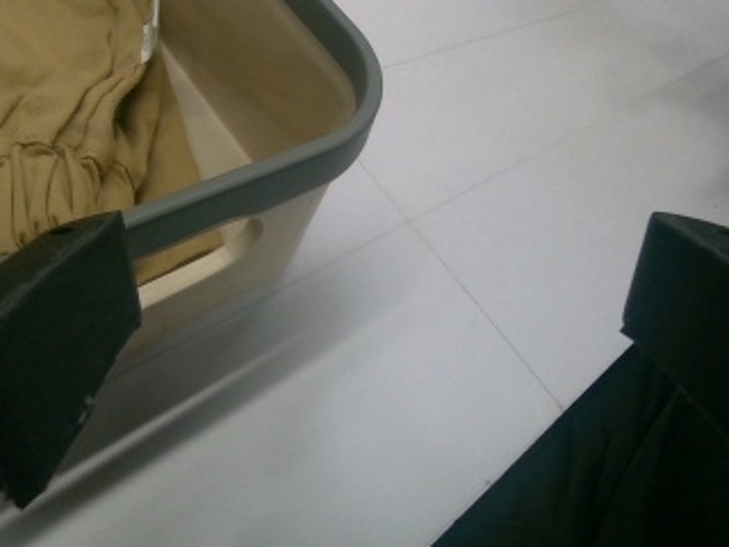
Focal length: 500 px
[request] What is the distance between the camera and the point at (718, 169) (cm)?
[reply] 33.7 cm
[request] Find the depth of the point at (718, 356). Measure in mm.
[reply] 72 mm
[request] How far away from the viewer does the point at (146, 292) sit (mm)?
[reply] 128 mm
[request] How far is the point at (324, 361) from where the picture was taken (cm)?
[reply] 18.9 cm
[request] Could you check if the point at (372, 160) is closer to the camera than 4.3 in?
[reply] nope
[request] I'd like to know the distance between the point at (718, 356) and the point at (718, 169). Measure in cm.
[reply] 33.5 cm
